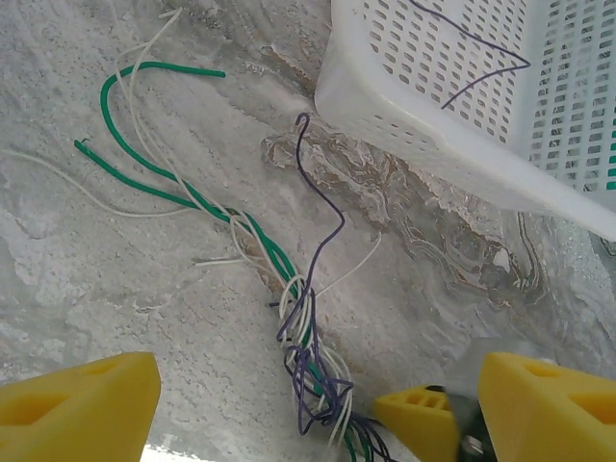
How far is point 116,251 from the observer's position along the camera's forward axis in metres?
0.194

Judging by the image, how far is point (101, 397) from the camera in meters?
0.071

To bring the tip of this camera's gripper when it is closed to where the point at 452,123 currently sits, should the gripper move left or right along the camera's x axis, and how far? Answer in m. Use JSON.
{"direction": "right", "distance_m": 0.058}

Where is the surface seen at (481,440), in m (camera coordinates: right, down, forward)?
(0.060, 0.074, 0.133)

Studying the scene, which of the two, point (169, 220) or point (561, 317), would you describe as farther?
point (561, 317)

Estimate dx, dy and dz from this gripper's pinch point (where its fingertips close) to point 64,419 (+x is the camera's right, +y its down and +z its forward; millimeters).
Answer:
(-43, -4, -31)

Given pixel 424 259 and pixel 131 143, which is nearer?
pixel 131 143

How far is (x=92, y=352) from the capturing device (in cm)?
18.6

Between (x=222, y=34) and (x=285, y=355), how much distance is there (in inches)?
7.85

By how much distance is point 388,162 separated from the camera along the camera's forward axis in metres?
0.276

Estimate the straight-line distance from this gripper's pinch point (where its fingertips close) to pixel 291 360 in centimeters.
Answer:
14.5

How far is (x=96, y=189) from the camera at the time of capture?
19.3cm

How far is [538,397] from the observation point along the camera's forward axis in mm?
70

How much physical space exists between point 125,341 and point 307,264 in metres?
0.111

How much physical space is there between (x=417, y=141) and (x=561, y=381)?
6.66 inches

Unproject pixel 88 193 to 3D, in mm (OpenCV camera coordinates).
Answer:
(-114, -19, 191)

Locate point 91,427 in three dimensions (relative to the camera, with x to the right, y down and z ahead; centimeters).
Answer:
(-4.1, 3.6, 6.9)

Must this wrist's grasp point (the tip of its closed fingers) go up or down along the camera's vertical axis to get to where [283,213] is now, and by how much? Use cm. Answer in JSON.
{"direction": "up", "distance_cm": 4.7}

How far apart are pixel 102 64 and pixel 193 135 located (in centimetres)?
5.8

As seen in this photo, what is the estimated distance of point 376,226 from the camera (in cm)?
26.7

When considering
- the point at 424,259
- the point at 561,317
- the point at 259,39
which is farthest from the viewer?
the point at 561,317

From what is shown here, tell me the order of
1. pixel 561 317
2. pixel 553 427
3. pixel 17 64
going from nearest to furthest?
pixel 553 427, pixel 17 64, pixel 561 317

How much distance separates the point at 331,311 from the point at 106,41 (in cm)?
20.2

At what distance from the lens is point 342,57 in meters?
0.143

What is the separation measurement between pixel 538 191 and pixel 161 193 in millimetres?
195

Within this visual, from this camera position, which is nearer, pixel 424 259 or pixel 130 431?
pixel 130 431

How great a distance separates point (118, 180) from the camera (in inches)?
7.77
